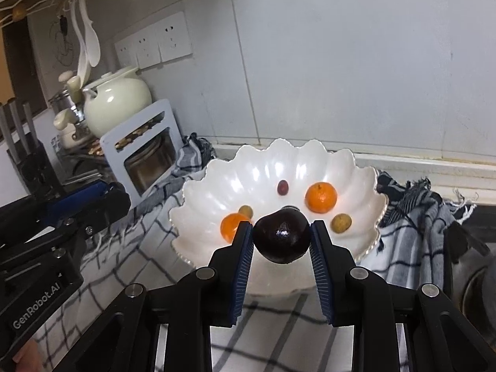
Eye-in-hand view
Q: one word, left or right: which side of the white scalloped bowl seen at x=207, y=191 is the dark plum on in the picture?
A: right
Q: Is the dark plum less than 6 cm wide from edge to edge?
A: yes
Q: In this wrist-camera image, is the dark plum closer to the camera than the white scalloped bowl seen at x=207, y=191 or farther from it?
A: closer
